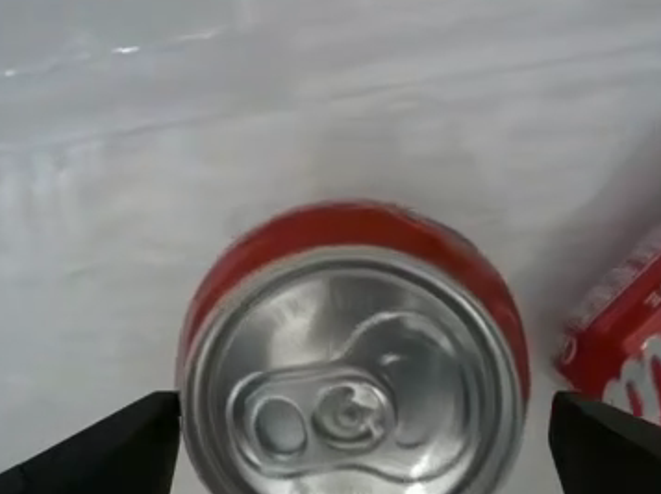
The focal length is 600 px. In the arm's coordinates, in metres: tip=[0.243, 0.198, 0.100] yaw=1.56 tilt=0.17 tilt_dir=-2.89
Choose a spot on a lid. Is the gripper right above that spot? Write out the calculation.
Lid: pixel (352, 402)
Going straight down, the gripper lands at: (360, 415)
Error right in the image ≈ -0.002 m
Error up in the image ≈ 0.005 m
Image right, in the arm's axes = (cos(yaw), sin(yaw)) = (cos(1.56), sin(1.56)) = (0.011, 1.000)
Image up, in the arm's axes = (-sin(yaw), cos(yaw)) = (-1.000, 0.011)
Move = error right × image right + error up × image up = -0.002 × (0.011, 1.000) + 0.005 × (-1.000, 0.011) = (-0.005, -0.002) m
Target = tip + move = (0.243, 0.198) + (-0.005, -0.002) = (0.238, 0.196) m
Distance to move = √((-0.005)² + (-0.002)²) = 0.005 m
Lined up (within 0.02 m)? 0.005 < 0.02, so yes
